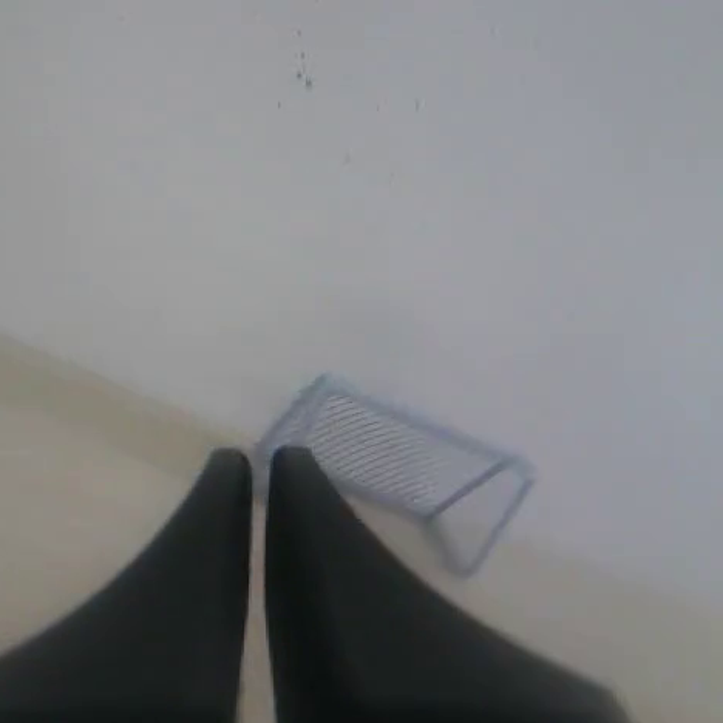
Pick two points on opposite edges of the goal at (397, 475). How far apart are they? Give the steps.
True size: about 22.9 cm
Edges: (274, 422), (506, 523)
Size in the image = sqrt((506 - 274)^2 + (523 - 422)^2) = 253 px
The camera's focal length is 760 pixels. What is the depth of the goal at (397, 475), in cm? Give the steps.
Depth = focal length * true size / size in the image = 760 * 22.9 / 253 = 68.8 cm
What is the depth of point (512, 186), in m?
0.665
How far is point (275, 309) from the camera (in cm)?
69.0
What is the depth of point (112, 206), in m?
0.639
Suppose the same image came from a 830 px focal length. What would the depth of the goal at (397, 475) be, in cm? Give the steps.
Depth = focal length * true size / size in the image = 830 * 22.9 / 253 = 75.1 cm
